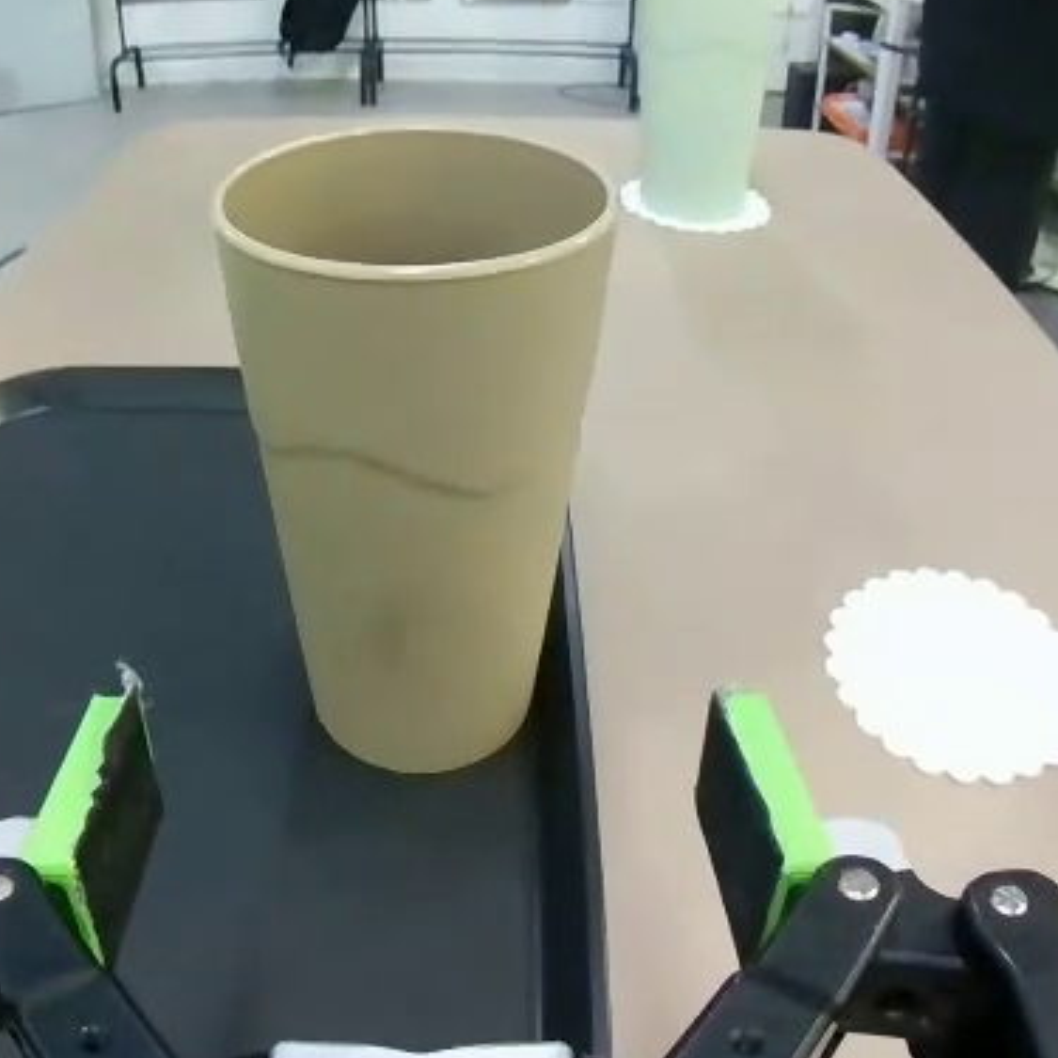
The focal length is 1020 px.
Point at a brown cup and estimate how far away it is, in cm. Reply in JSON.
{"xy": [421, 286], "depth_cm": 17.6}
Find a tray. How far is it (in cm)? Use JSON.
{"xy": [77, 526], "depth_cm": 36.5}
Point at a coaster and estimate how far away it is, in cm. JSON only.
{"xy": [955, 672], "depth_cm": 29.9}
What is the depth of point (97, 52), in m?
3.781
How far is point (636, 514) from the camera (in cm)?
37.2
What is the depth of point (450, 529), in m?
0.214
